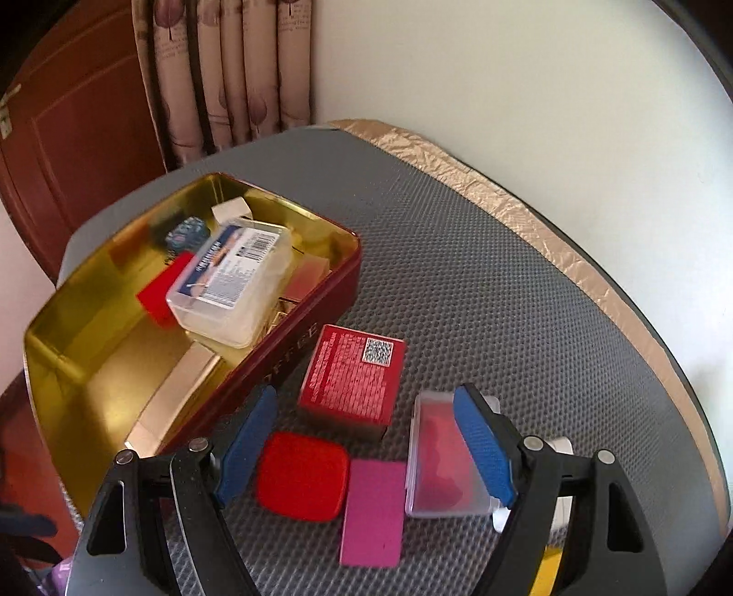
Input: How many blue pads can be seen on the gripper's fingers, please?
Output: Two
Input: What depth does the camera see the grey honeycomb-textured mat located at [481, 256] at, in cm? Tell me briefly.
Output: Looks like 26.4 centimetres.
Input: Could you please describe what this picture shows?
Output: A two-fingered gripper reaches over a grey textured surface holding several small boxes and blocks, beside a gold-lined tin with more items inside.
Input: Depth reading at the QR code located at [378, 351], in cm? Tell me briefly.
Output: Looks like 14.4 centimetres.
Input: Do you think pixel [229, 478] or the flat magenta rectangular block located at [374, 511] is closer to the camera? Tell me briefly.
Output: That's pixel [229, 478].
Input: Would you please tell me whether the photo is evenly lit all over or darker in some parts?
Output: Darker in some parts
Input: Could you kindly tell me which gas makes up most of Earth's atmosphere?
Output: Nitrogen
